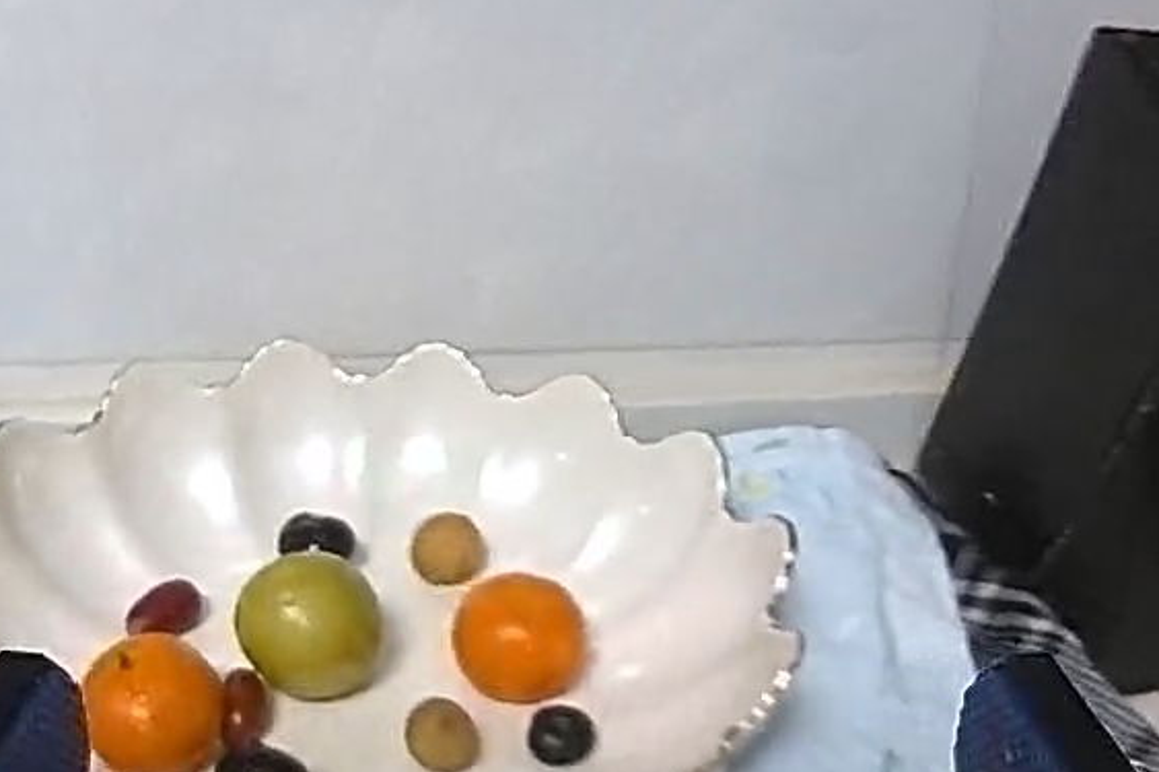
From the image, the width of the brownish-green round fruit at (303, 620) is estimated at 0.05m.
The distance between the lens and the white bowl at (178, 482) is 0.47m.
